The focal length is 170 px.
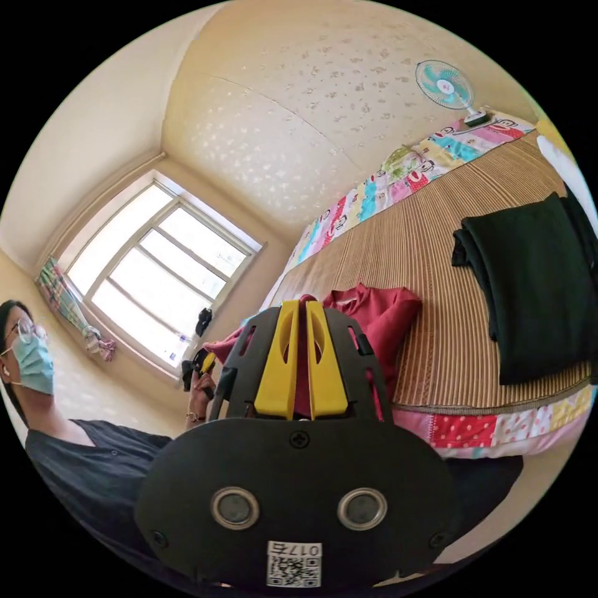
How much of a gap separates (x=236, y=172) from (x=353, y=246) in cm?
191.7

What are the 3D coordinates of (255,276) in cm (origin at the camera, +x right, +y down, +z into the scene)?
(-56.5, -38.6, 224.7)

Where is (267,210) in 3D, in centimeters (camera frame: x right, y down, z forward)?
(-40.6, -128.0, 212.7)

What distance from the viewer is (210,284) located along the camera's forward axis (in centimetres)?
212.6

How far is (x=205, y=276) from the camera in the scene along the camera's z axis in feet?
6.918

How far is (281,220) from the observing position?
220.5 cm

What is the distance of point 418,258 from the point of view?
48.1 cm

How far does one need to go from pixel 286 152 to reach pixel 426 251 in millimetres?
1753

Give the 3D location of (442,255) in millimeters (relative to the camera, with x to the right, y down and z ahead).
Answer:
(436, -149, 404)

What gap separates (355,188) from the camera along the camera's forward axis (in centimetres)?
144.2

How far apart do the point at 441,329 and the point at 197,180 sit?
10.072 feet

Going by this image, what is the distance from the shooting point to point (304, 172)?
1530 millimetres

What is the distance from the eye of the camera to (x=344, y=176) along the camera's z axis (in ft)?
4.644

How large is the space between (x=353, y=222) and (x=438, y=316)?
0.945m

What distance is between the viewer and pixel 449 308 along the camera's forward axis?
322mm

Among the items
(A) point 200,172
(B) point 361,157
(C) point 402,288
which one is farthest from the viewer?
(A) point 200,172

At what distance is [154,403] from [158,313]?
3.563 ft

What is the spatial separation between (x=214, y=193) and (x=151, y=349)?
2.240 metres

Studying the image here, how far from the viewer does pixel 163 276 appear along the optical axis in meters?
1.808

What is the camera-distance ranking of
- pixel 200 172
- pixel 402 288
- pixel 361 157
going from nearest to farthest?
pixel 402 288, pixel 361 157, pixel 200 172

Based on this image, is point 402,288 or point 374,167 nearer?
point 402,288

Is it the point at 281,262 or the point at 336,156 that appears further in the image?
the point at 281,262
